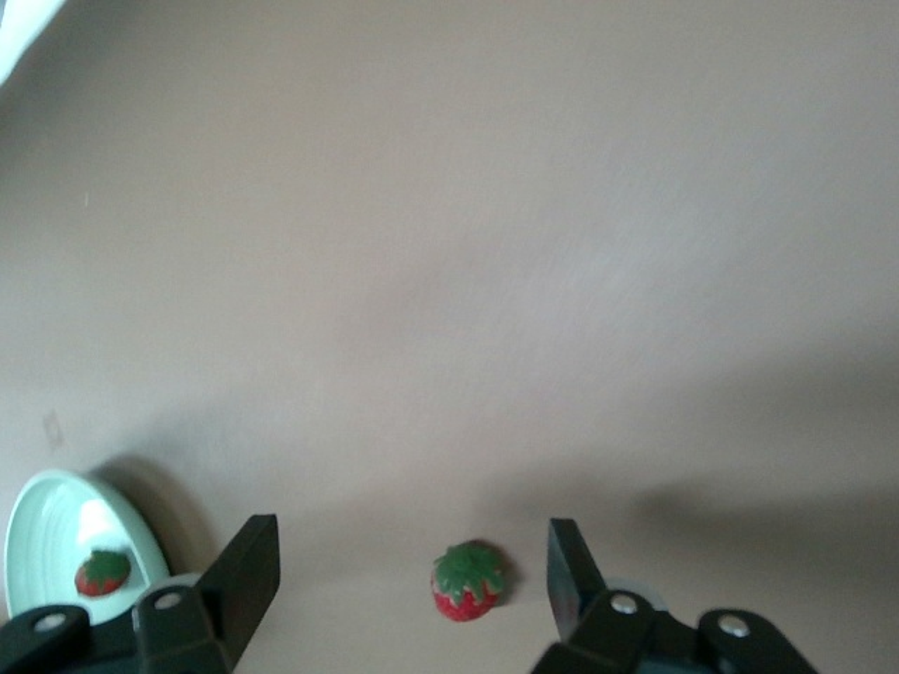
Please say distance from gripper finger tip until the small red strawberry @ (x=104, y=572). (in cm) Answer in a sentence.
The straight-line distance between the gripper tips and the small red strawberry @ (x=104, y=572) is 32.1 cm.

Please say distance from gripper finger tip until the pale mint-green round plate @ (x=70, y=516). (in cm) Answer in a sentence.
The straight-line distance between the gripper tips and the pale mint-green round plate @ (x=70, y=516) is 37.8 cm.

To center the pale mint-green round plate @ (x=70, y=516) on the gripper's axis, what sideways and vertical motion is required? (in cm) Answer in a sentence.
In the gripper frame, pointing the fingers straight at the pale mint-green round plate @ (x=70, y=516) calls for a shift of 27.7 cm to the left and 10.2 cm down.

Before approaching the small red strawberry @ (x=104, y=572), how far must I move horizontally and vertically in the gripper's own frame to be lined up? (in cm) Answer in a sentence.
The sideways and vertical offset from the gripper's axis to the small red strawberry @ (x=104, y=572) is 22.6 cm to the left and 12.3 cm down.

